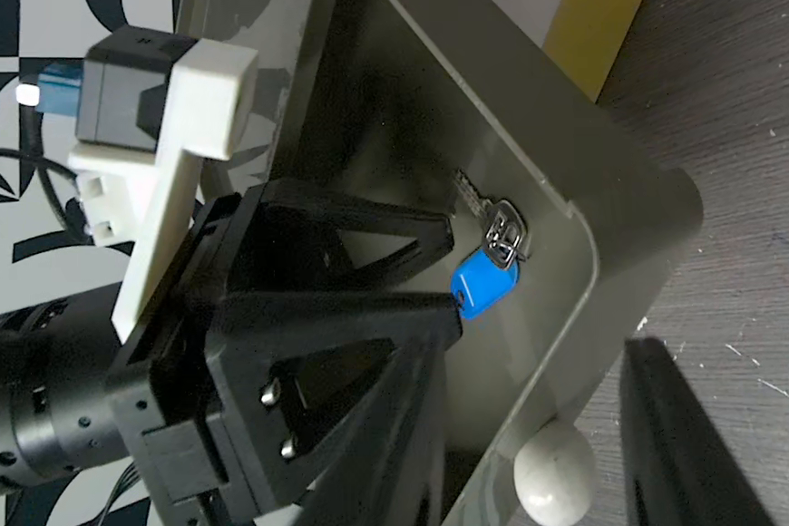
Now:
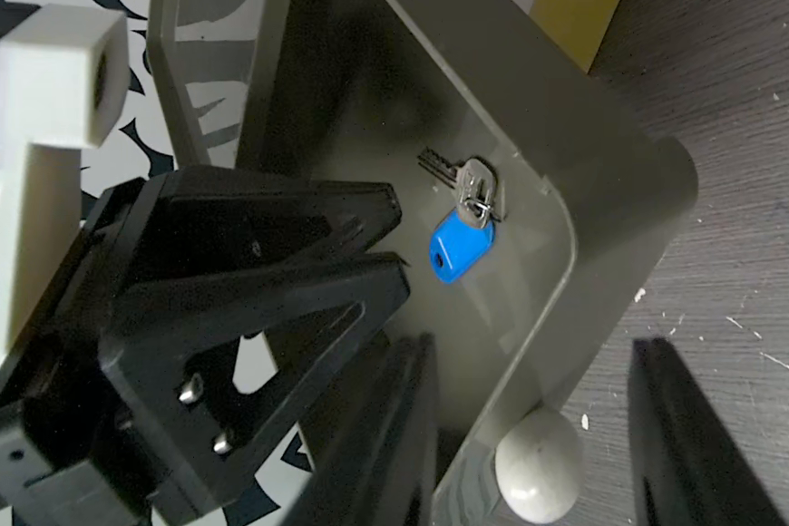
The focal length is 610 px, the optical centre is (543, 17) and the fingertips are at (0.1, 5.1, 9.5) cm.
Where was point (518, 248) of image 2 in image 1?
[533, 271]
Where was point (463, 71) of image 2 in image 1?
[490, 101]
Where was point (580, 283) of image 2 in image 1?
[598, 300]
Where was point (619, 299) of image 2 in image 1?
[627, 324]
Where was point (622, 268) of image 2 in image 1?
[631, 292]
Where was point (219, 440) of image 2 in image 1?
[287, 445]
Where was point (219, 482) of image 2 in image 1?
[280, 484]
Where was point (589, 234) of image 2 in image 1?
[610, 253]
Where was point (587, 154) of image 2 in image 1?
[605, 181]
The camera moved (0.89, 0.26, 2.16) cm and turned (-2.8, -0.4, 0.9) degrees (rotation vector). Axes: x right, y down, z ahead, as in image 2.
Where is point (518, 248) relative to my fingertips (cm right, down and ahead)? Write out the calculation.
In image 1: (533, 271)
Lens distortion: small
Corrected for the turn = (533, 271) rotated by (2.8, 0.4, -0.9) degrees = (541, 237)
Disparity in x = 541 - 518 = 23 px
Pixels from centre = 541 - 543 = -2 px
Depth = (focal length * move right - pixels from centre * move ahead) / disparity = (610 * 0.89 - (-2) * 2.16) / 23 = (542.9 - (-4.32)) / 23 = 547.22 / 23 = 23.8 cm
Right of the camera: about -1.0 cm
Down from the camera: about 8.4 cm
Offset = (right, down, depth) - fingertips = (-1.0, 8.4, 23.8) - (0.1, 5.1, 9.5) = (-1.1, 3.3, 14.3) cm
Between the fingers? no
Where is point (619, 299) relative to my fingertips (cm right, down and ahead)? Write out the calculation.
In image 1: (627, 324)
Lens distortion: small, but non-square pixels can throw off triangulation
Estimated depth: about 18.0 cm
Right of the camera: about 2.3 cm
Down from the camera: about 7.8 cm
Offset = (right, down, depth) - fingertips = (2.3, 7.8, 18.0) - (0.1, 5.1, 9.5) = (2.2, 2.7, 8.5) cm
Between the fingers? no
